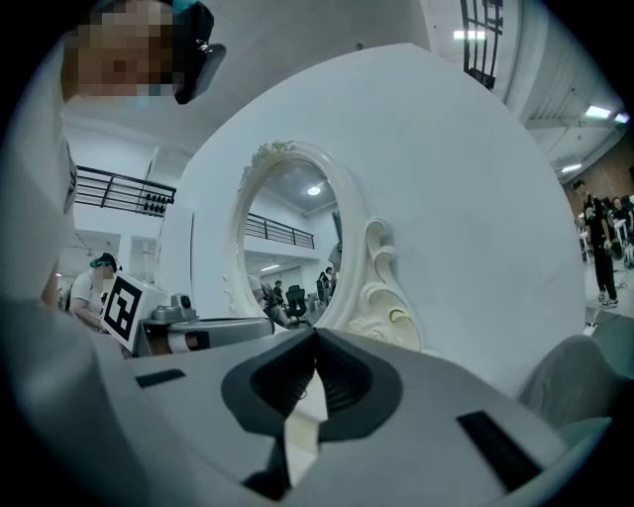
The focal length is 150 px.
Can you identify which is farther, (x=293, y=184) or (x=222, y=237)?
(x=222, y=237)

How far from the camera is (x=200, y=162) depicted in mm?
1314

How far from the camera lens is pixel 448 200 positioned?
243 millimetres

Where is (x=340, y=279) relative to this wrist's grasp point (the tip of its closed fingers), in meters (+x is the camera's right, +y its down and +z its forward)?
(0.050, -0.001, 0.194)

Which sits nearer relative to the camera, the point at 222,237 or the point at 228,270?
the point at 228,270

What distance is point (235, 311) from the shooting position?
494 mm

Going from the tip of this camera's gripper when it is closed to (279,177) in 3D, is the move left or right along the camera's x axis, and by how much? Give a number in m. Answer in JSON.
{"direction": "left", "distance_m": 0.135}

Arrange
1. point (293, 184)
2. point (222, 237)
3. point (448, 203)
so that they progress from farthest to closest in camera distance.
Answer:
point (222, 237), point (293, 184), point (448, 203)

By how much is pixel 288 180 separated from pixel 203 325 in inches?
18.86

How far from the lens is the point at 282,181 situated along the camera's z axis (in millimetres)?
486

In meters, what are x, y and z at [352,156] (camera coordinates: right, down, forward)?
(0.088, -0.263, 0.356)

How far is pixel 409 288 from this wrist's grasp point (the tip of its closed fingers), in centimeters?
25.4

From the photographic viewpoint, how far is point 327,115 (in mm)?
409

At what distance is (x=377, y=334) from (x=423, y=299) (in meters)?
0.116

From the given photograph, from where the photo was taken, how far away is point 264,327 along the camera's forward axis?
0.132 metres

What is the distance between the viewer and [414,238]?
0.907ft

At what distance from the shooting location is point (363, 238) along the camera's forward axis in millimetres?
283

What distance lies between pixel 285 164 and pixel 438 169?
45.3 cm

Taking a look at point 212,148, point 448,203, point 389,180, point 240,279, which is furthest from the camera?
point 212,148

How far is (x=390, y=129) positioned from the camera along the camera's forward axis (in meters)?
0.307

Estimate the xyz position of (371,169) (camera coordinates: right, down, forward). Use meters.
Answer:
(0.130, -0.209, 0.328)

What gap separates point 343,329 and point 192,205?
1.679m

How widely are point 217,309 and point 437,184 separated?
1008 millimetres

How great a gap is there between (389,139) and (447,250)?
306mm

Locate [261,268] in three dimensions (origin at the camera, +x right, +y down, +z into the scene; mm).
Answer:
(-213, 54, 521)

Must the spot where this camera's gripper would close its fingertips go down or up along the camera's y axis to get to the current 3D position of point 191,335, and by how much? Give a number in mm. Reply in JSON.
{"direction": "down", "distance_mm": 19}

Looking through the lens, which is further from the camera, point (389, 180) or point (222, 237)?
point (222, 237)
